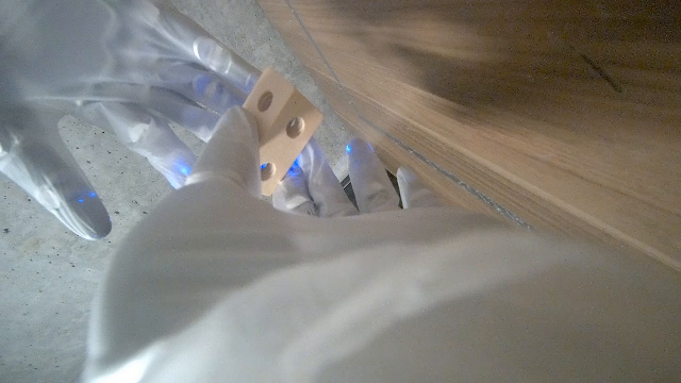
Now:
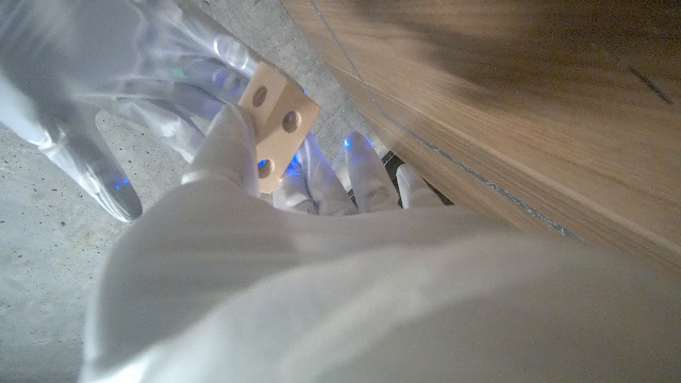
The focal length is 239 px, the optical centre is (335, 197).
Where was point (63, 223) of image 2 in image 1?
[6, 231]
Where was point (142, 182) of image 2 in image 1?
[102, 184]
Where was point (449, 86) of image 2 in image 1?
[419, 84]
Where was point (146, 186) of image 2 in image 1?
[107, 189]
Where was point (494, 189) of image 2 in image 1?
[465, 189]
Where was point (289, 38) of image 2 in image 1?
[265, 38]
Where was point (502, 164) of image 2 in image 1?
[472, 162]
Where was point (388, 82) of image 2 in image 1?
[363, 82]
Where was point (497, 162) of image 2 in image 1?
[467, 161]
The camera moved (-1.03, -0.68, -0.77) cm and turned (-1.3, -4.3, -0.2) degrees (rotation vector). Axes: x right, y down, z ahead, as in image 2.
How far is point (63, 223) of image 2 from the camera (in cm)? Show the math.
Same point in image 1: (6, 231)
Lens distortion: small
Without the rotation = (6, 231) rotated by (1.3, 4.3, 0.2) degrees = (54, 222)
Shift in x = 54 − 63 = -9 px, too small to triangulate
Depth by eye ≈ 57.4 cm
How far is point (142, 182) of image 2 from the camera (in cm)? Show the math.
Same point in image 1: (102, 184)
Lens distortion: small
Without the rotation = (102, 184) rotated by (1.3, 4.3, 0.2) degrees = (134, 179)
Shift in x = 134 − 142 = -8 px, too small to triangulate
Depth by eye ≈ 59.7 cm
